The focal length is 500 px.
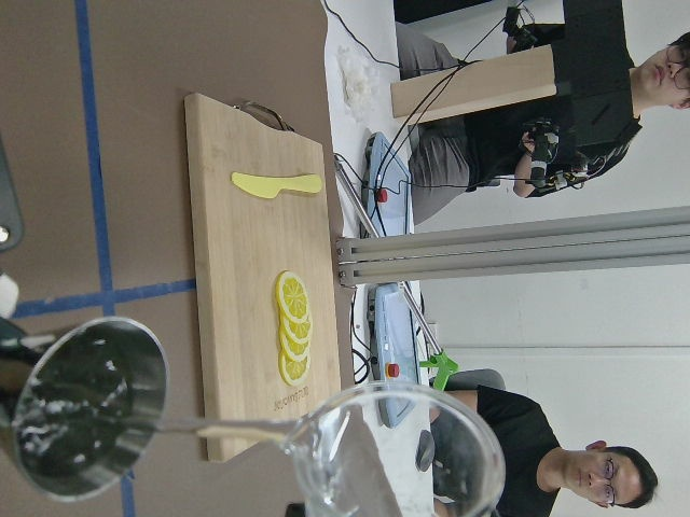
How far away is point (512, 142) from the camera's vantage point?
153.6 cm

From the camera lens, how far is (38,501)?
0.308 metres

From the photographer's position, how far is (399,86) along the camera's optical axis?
1297 millimetres

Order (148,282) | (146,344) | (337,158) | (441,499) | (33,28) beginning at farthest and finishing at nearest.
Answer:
(337,158)
(148,282)
(33,28)
(441,499)
(146,344)

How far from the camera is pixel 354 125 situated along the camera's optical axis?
3.499ft

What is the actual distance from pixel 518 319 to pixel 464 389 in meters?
0.835

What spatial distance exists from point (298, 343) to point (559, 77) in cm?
95.1

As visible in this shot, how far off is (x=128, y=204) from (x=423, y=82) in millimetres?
1036

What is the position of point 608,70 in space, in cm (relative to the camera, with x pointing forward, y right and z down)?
(109.3, 57.6, -41.0)

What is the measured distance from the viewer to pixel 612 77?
3.577 ft

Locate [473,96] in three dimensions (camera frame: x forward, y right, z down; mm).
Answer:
(1232, 315, -397)

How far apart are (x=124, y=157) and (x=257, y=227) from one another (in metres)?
0.154

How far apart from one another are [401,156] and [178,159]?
972 mm

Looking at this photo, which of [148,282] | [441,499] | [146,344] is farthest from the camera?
[148,282]

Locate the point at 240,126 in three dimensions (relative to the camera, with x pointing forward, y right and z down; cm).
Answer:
(49.8, -10.5, -13.0)

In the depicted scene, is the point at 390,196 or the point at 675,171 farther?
the point at 675,171

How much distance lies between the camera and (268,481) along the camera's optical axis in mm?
523

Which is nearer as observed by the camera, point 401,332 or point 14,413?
point 14,413

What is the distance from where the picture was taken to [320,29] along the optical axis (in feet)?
2.362

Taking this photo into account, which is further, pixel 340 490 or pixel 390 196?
pixel 390 196

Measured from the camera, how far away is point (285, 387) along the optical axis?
533mm

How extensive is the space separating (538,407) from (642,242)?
1.323 meters

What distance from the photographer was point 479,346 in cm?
254.8
